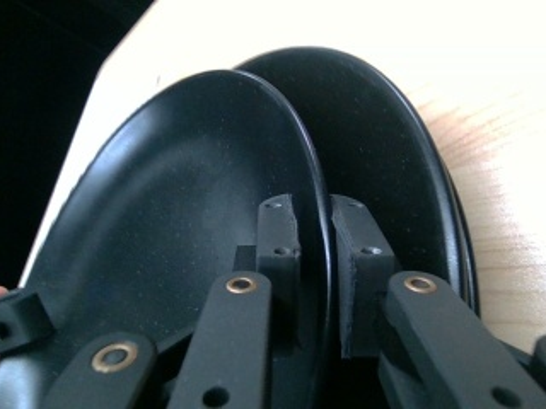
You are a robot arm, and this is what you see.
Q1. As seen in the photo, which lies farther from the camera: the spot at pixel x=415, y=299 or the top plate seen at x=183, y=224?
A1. the top plate seen at x=183, y=224

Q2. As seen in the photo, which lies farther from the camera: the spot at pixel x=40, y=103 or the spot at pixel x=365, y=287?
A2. the spot at pixel x=40, y=103

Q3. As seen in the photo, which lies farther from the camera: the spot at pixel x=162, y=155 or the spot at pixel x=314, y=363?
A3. the spot at pixel x=162, y=155

